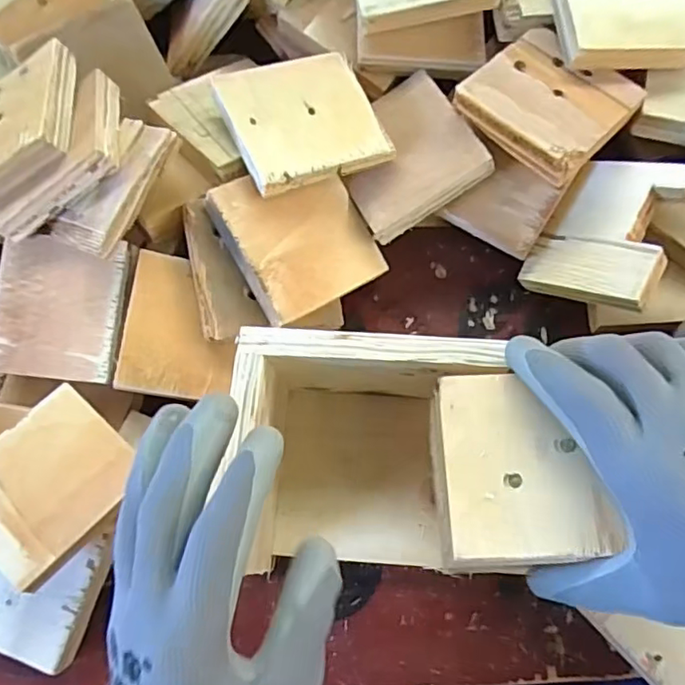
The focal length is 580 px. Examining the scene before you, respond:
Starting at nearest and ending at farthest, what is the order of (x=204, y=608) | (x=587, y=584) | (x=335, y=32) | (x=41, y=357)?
1. (x=204, y=608)
2. (x=587, y=584)
3. (x=41, y=357)
4. (x=335, y=32)

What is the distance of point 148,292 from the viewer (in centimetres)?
36.6

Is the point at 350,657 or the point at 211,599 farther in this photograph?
the point at 350,657

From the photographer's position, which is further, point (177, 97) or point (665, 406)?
point (177, 97)

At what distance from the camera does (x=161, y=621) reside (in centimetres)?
21.7

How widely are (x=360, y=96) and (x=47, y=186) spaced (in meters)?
0.200

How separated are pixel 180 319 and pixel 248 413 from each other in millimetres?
99

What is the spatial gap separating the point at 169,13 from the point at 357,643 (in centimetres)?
47.1

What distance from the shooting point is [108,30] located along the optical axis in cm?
41.5

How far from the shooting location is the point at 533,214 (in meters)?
0.381

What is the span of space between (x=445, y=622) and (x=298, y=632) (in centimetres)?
13.7

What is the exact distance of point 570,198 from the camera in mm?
388

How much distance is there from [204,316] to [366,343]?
0.116m

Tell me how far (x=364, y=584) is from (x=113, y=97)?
34.7 cm

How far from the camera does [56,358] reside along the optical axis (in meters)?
0.373

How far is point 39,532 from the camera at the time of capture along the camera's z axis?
32.3 centimetres

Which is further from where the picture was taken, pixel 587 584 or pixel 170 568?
pixel 587 584

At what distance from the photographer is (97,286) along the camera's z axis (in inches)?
14.57

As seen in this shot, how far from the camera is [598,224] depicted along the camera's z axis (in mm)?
372

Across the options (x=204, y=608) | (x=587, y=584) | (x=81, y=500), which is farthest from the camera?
(x=81, y=500)

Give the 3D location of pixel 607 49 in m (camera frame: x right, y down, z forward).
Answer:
(0.162, -0.179, 0.363)

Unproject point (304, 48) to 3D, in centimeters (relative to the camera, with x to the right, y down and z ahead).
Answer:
(-2.6, -20.4, 42.0)

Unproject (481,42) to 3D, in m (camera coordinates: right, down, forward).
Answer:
(0.094, -0.201, 0.402)
